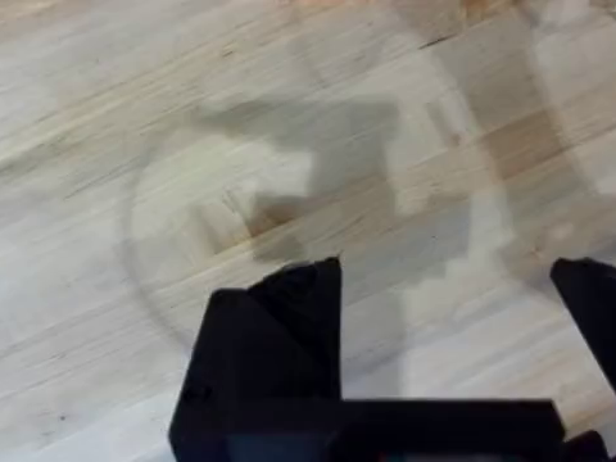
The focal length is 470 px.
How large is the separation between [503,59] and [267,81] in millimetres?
208

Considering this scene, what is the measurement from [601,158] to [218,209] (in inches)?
13.92

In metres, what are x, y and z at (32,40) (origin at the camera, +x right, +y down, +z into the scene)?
(-0.213, -0.148, 0.382)

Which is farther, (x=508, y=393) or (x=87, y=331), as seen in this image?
(x=508, y=393)

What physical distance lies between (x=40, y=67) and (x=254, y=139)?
0.568 feet

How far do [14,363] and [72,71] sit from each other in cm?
24.7

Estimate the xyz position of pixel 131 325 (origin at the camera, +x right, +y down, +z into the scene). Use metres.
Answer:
(-0.151, 0.081, 0.412)

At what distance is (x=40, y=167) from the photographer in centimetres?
39.3

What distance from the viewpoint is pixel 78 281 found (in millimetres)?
406

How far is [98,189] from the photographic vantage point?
15.66 inches

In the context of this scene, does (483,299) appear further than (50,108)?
Yes

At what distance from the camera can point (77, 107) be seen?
389 mm

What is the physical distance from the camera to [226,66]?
1.282ft

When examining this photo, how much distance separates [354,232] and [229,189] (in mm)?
115

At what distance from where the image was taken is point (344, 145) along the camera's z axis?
405mm

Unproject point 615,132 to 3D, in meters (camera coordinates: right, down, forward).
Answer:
(0.287, -0.092, 0.417)

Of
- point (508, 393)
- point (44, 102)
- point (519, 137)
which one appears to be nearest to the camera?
point (44, 102)

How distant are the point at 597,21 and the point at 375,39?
0.204m

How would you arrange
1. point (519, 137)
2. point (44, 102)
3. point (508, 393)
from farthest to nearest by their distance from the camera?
point (508, 393), point (519, 137), point (44, 102)

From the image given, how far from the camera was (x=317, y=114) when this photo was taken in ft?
1.314

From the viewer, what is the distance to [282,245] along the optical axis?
412 mm

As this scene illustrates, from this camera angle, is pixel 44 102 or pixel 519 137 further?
pixel 519 137

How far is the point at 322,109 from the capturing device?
0.400 meters
